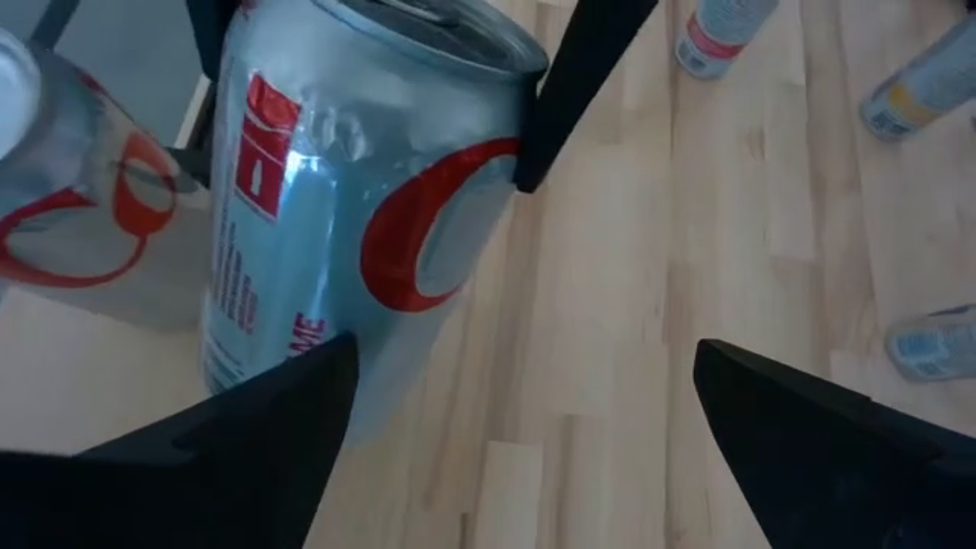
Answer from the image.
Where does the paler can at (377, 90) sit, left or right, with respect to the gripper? Left.
